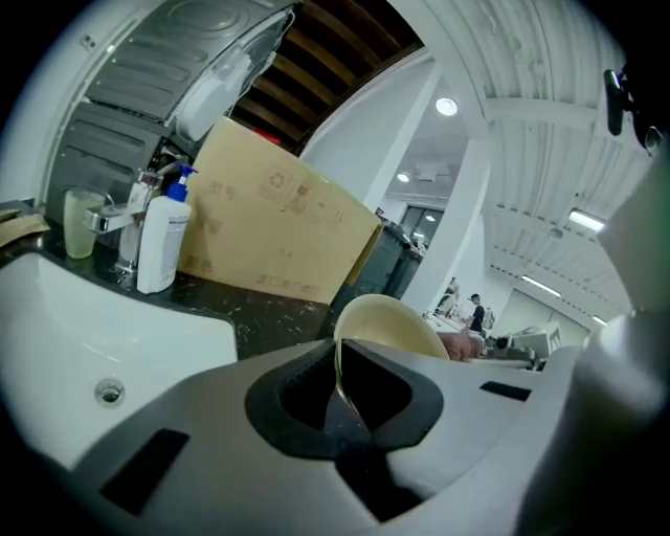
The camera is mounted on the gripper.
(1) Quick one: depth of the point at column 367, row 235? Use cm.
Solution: 51.6 centimetres
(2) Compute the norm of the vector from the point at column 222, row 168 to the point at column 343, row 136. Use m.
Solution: 1.264 metres
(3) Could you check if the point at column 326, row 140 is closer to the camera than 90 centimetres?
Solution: no
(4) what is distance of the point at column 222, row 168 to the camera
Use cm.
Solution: 23.6 centimetres
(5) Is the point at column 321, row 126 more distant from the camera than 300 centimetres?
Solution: no
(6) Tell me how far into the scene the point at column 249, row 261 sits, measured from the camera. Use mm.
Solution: 353 millimetres
